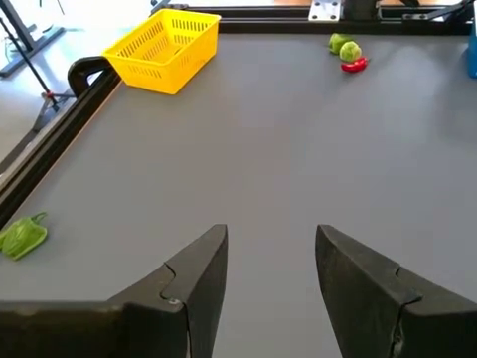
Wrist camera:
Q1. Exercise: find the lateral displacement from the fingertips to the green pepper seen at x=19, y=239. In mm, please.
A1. Close to 220 millimeters to the left.

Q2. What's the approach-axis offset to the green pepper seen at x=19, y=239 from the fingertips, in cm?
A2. About 16.2 centimeters along the axis.

